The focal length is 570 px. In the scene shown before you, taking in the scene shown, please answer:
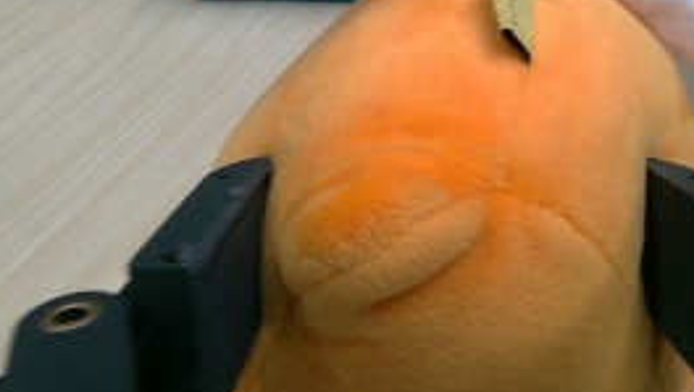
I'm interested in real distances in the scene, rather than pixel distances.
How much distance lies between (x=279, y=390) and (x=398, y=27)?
0.059 metres

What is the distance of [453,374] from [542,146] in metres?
0.032

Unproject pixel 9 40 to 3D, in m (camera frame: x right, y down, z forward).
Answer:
(-0.183, -0.085, 0.324)

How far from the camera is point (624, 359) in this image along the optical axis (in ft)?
0.255

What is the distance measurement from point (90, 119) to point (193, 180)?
7.0cm

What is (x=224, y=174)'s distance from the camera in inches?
3.44

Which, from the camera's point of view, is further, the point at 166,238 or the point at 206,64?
the point at 206,64

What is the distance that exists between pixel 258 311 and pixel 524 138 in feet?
0.149

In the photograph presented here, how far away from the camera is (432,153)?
3.36 inches

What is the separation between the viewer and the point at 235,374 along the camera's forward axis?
7.8 centimetres

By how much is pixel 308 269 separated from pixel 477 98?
0.038m

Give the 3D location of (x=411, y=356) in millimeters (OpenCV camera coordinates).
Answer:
(8, 20, 71)

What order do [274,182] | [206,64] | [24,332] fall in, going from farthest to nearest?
[206,64] > [274,182] > [24,332]

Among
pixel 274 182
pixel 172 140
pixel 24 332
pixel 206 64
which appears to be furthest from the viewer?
pixel 206 64

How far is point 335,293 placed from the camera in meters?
0.072

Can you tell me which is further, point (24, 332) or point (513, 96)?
point (513, 96)

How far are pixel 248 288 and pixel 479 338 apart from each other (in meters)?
0.032

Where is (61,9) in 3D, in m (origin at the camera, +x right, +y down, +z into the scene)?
(-0.166, -0.109, 0.342)

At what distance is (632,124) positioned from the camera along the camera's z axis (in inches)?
3.14

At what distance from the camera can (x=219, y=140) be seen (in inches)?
9.83

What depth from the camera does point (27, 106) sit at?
28.2 centimetres

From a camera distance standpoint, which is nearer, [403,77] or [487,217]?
[487,217]

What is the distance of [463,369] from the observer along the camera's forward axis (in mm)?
70
